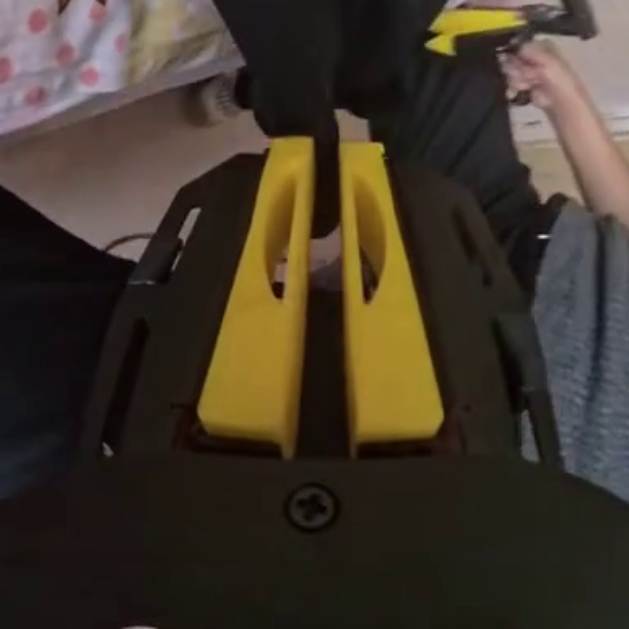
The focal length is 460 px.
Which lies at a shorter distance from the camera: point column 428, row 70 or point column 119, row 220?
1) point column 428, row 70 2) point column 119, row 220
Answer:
1
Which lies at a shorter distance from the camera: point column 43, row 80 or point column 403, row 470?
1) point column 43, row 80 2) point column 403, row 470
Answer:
2
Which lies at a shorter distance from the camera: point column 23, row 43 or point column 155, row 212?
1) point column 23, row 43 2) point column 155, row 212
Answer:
1
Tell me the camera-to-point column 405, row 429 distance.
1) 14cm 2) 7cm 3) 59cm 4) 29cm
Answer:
2
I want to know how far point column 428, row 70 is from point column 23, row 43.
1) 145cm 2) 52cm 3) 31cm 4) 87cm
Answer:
2
